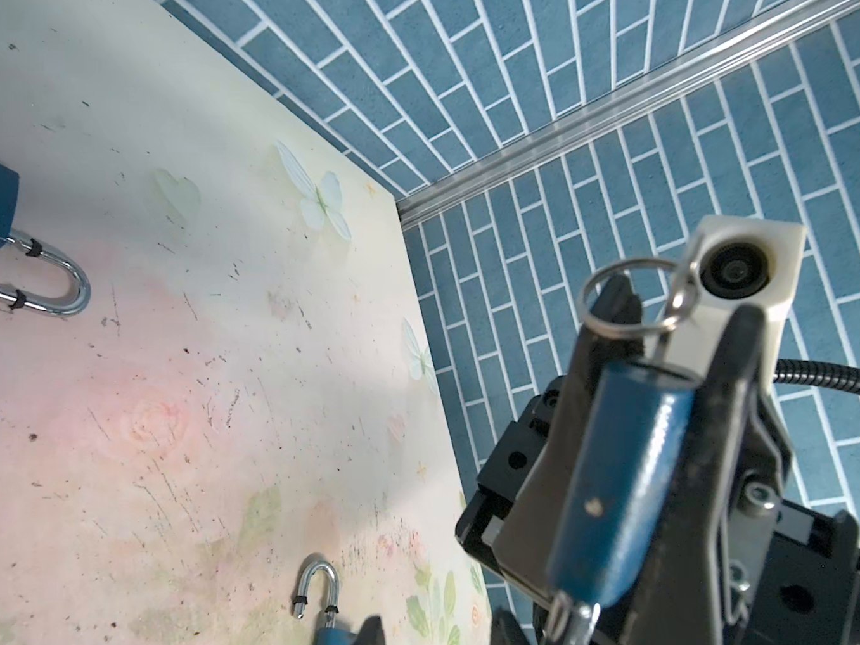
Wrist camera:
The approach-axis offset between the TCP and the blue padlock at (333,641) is 139 mm.
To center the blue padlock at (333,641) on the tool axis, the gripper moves 73 mm left and 207 mm down.
